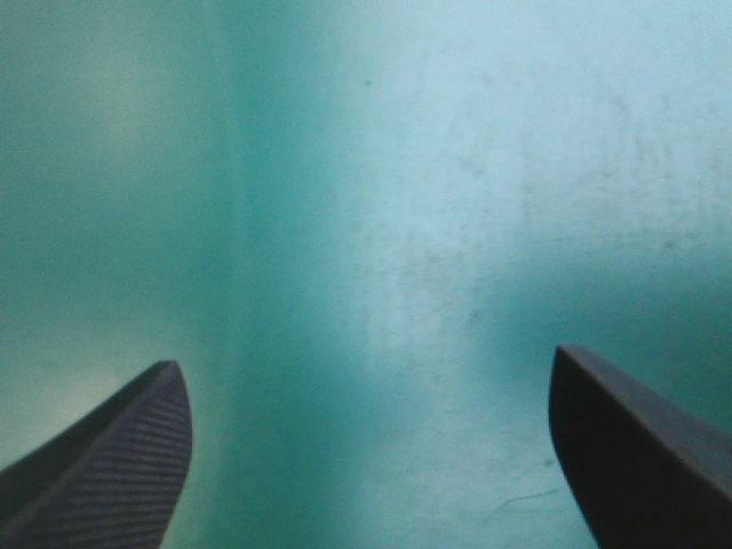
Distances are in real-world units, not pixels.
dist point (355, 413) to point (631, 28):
10.7 in
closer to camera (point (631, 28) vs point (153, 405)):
point (153, 405)
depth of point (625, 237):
12.4 in
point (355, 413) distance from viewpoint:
11.3 in
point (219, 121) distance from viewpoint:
12.3 in
